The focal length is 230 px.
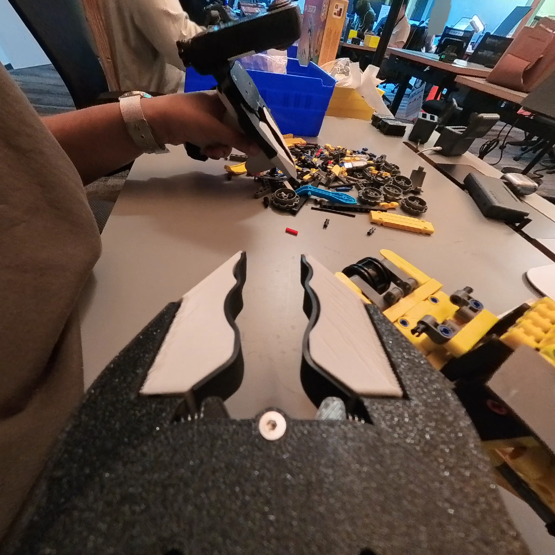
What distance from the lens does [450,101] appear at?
0.56 metres

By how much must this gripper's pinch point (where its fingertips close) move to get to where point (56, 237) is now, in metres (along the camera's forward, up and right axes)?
(0.017, 0.015, -0.161)

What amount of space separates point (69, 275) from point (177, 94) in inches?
10.30

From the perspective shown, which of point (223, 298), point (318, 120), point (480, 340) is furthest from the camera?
point (318, 120)

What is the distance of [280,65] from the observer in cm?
55.7

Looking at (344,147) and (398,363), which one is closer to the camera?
(398,363)

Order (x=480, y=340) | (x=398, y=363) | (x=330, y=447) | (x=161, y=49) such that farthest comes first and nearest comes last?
1. (x=161, y=49)
2. (x=480, y=340)
3. (x=398, y=363)
4. (x=330, y=447)

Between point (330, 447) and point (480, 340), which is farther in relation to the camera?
point (480, 340)

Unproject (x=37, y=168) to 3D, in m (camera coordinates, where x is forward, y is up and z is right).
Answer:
(0.164, 0.077, -0.169)

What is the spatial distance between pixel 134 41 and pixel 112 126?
775mm

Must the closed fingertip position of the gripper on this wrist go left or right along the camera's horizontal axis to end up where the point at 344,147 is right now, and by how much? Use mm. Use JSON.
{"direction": "right", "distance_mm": 148}

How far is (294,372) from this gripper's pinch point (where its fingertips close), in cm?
9.6

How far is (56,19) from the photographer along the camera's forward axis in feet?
2.54

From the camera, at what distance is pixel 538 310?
0.339 feet

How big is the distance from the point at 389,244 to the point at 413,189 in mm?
171

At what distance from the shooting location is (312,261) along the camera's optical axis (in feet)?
0.41

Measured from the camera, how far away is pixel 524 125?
4.463 ft

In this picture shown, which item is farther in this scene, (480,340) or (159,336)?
(480,340)

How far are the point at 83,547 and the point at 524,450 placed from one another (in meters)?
0.16

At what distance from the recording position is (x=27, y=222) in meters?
0.15

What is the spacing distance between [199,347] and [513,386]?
91 mm

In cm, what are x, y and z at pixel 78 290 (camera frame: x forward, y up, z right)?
(17.9, -1.0, -15.3)

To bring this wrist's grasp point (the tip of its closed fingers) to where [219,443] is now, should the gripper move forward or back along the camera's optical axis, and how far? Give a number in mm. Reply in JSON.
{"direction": "back", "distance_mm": 104}

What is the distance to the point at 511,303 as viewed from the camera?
263 mm

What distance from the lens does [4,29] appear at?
2731mm

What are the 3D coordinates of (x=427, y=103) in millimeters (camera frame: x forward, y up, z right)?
(2342, 1749, 1508)

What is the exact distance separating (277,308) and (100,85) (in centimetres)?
133.5
